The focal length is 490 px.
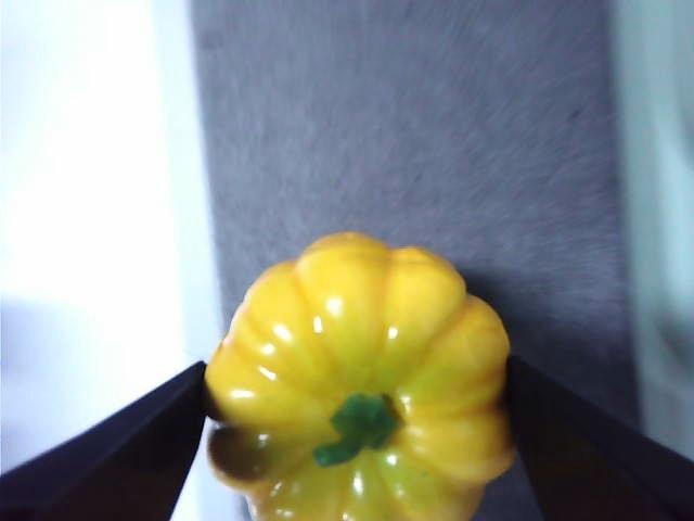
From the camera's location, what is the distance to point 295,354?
0.350 ft

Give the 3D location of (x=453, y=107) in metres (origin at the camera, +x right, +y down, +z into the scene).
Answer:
(0.037, -0.057, 0.186)

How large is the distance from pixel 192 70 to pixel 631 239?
0.595 ft

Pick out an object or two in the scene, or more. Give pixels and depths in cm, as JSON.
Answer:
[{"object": "glossy yellow-orange ribbed toy pumpkin", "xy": [363, 417], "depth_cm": 10.6}]

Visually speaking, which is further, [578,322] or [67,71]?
[67,71]

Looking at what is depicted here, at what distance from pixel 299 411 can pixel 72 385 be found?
0.14 m

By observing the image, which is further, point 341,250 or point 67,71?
point 67,71

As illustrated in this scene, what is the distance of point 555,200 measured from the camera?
0.18 m

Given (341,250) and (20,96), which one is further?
(20,96)

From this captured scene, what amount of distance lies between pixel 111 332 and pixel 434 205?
0.14 m

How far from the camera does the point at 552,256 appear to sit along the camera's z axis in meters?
0.18

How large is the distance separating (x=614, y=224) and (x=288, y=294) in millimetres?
131

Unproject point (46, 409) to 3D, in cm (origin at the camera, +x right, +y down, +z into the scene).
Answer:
(-12.9, 6.3, 20.4)

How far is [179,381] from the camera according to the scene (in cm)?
10.9

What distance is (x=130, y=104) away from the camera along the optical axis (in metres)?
0.20

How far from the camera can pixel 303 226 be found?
0.634ft

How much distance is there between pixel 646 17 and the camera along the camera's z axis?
12.7 cm

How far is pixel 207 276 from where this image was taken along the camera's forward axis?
0.647 ft
